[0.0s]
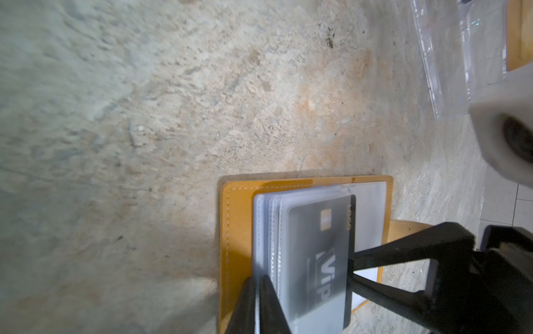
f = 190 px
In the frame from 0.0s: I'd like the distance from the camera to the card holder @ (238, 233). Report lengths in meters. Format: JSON {"estimate_m": 0.086}
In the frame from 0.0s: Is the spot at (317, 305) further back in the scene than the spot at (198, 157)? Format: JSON {"estimate": true}
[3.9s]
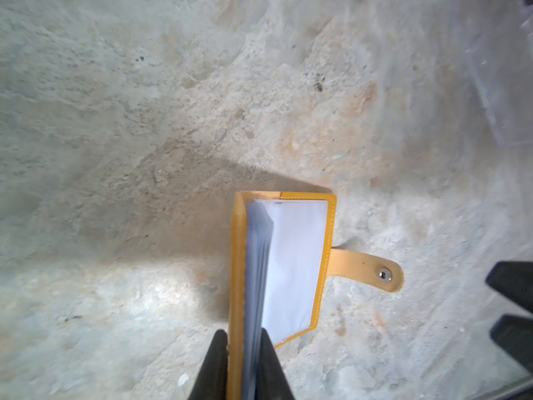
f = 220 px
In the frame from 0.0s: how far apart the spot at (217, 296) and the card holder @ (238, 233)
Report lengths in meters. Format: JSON {"estimate_m": 0.029}
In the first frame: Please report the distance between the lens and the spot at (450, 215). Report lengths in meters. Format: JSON {"estimate_m": 0.315}
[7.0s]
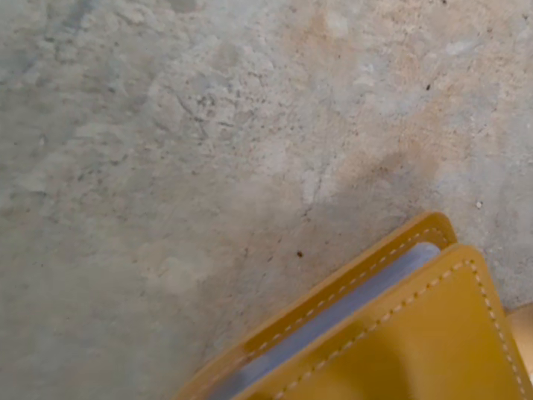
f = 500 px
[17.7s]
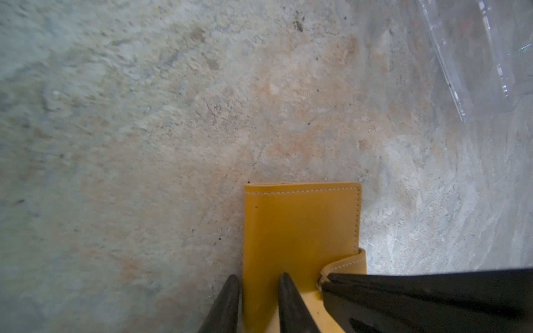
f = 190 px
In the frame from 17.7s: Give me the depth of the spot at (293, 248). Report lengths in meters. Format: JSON {"estimate_m": 0.092}
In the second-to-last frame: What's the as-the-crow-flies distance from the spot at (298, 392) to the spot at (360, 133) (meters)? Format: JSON {"estimate_m": 0.054}
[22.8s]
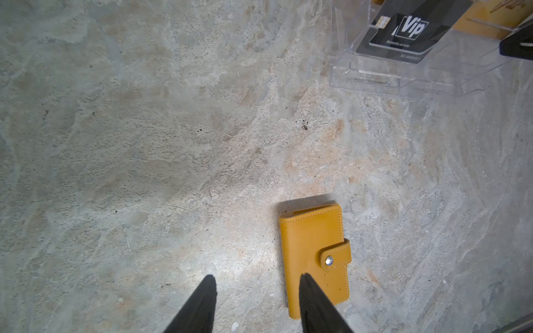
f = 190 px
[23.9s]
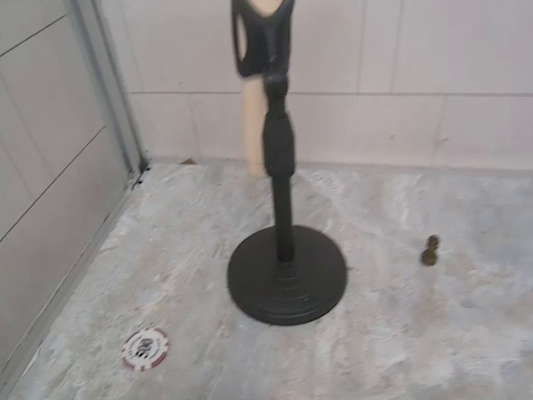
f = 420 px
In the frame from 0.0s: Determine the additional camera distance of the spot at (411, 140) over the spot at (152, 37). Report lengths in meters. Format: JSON {"estimate_m": 0.138}
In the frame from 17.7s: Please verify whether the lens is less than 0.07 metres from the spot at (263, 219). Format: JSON {"estimate": false}
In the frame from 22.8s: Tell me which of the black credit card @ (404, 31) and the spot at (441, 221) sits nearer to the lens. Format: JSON {"estimate": "black credit card @ (404, 31)"}
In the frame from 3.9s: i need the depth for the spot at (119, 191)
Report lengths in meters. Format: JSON {"estimate_m": 0.116}
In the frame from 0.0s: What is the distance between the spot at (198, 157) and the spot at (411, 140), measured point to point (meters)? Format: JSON {"estimate_m": 0.220}
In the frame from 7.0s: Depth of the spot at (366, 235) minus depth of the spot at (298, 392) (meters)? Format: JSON {"estimate_m": 0.026}
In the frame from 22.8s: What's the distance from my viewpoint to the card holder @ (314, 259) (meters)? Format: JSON {"estimate_m": 0.197}
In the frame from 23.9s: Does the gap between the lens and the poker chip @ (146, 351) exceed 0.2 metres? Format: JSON {"estimate": true}
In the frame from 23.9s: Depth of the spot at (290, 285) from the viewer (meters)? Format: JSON {"estimate_m": 0.377}
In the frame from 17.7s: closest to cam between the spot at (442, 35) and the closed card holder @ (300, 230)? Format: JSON {"estimate": "closed card holder @ (300, 230)"}
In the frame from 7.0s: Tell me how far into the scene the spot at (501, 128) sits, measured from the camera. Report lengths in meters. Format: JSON {"estimate_m": 0.125}
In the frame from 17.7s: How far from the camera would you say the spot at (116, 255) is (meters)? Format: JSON {"estimate_m": 0.072}
